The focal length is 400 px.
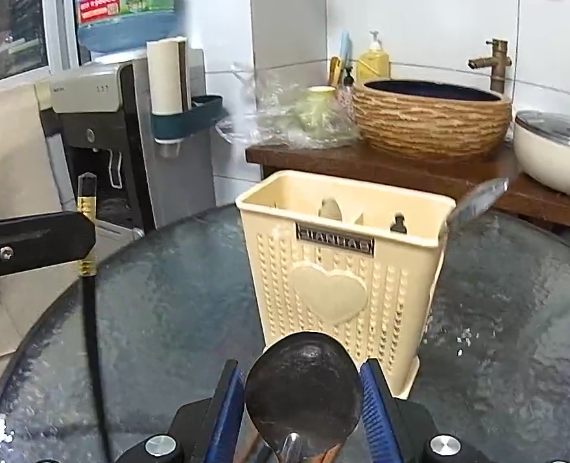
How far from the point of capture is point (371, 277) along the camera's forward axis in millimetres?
248

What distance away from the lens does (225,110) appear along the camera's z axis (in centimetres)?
100.9

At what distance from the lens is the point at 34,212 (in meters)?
0.961

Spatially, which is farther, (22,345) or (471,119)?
(471,119)

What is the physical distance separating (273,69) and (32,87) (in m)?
0.664

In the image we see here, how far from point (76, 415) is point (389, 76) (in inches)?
45.66

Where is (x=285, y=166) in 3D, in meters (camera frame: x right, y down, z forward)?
(0.001, -0.151, 0.927)

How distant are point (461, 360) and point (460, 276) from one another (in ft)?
0.470

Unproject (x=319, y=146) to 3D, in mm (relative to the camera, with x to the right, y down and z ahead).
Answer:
(79, -201, 921)

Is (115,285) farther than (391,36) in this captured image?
No

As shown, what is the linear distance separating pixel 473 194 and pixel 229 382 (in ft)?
0.521

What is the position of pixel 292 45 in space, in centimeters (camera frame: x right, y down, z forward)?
(1.6, -52.3, 103.6)

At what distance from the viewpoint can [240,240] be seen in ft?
1.816

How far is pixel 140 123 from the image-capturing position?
85.0cm

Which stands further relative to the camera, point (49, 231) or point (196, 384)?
point (196, 384)

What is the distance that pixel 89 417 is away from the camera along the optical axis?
0.952 feet

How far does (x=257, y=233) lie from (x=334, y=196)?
0.238 ft

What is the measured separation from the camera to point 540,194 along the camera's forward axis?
2.165 feet

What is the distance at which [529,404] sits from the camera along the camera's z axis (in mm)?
273

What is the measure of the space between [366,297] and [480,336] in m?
0.183

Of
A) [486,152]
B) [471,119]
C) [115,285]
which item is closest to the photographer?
[115,285]

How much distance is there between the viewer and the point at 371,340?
0.274 meters

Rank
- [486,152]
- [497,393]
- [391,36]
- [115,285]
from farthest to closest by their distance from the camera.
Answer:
[391,36] > [486,152] > [115,285] > [497,393]
